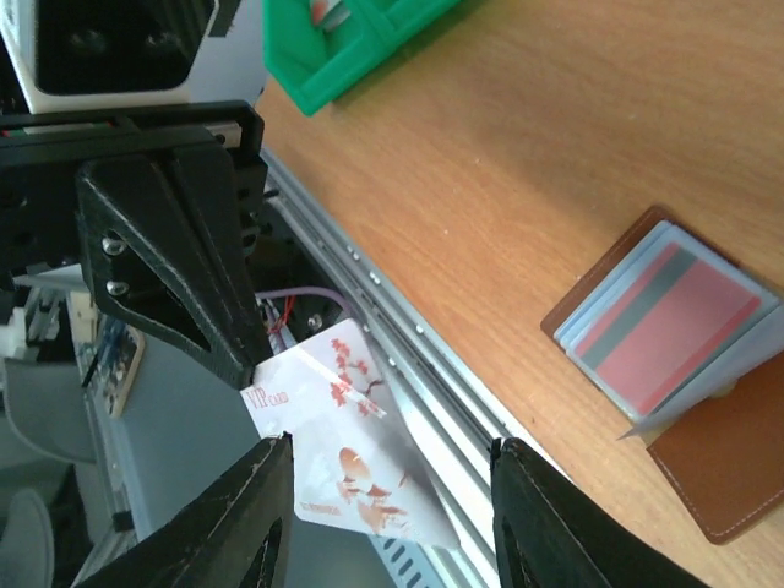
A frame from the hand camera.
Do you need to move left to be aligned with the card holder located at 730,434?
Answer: No.
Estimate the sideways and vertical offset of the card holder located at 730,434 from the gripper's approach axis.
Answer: 0.164 meters right, 0.091 meters down.
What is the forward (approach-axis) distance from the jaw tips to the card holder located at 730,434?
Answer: 0.108 meters forward.
